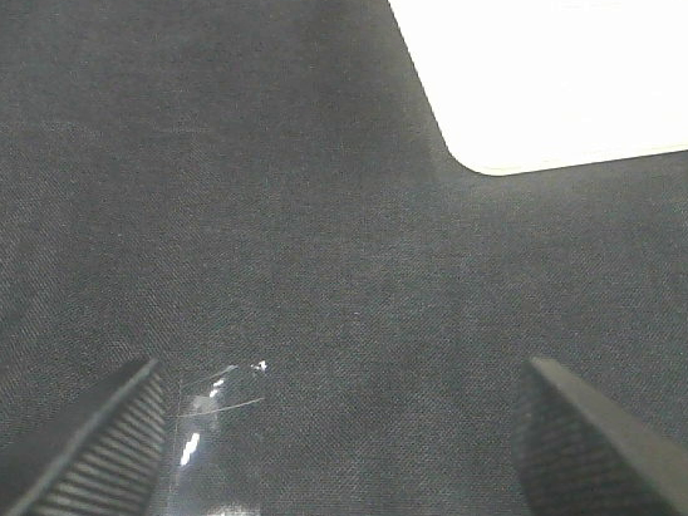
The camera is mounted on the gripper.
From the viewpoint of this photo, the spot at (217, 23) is 508 millimeters away.
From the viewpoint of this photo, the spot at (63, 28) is 495 millimeters away.
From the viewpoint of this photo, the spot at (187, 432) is 329 millimeters away.
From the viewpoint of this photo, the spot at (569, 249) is 400 millimeters away.
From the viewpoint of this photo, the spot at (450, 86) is 463 millimeters away.
